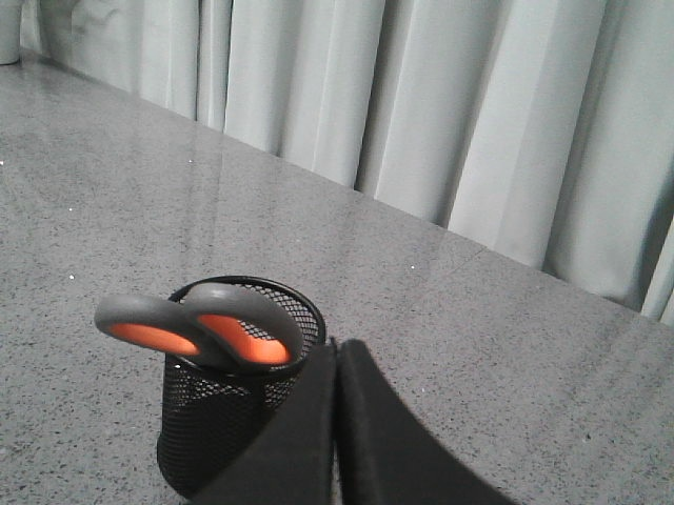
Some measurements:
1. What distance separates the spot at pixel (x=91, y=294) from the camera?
424 millimetres
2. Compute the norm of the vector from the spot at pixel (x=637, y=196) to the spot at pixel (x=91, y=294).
583 millimetres
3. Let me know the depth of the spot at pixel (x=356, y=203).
712 millimetres
